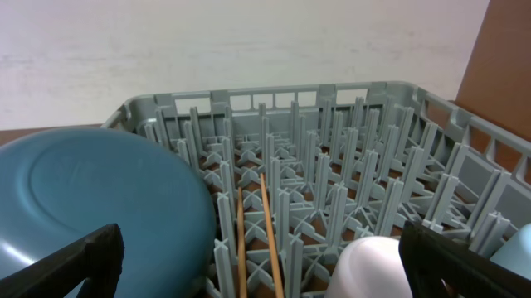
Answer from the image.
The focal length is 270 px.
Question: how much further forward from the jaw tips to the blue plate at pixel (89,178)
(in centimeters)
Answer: 10.3

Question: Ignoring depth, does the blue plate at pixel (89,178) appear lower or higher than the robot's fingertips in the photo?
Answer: higher

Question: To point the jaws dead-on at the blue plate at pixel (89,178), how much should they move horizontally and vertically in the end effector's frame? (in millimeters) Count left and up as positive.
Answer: (133, -35)

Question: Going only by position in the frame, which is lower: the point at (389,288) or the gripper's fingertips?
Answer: the point at (389,288)

